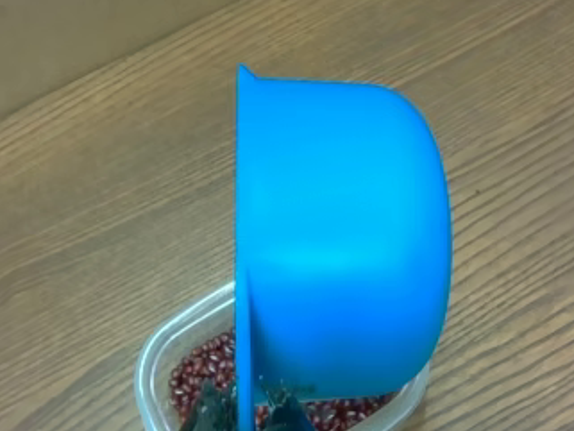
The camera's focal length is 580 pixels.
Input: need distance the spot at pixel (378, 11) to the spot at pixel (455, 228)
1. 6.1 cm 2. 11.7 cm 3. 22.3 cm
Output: 3. 22.3 cm
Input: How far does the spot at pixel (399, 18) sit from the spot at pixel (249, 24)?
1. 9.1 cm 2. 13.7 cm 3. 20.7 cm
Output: 2. 13.7 cm
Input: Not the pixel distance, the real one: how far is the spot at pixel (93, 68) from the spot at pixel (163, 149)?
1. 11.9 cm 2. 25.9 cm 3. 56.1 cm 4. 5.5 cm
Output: 1. 11.9 cm
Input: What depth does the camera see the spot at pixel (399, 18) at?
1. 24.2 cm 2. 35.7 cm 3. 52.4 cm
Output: 3. 52.4 cm
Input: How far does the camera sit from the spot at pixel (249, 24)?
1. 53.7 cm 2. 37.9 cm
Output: 1. 53.7 cm
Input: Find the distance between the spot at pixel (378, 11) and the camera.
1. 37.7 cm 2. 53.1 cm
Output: 2. 53.1 cm
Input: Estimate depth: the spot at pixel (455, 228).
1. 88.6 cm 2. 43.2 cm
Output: 2. 43.2 cm
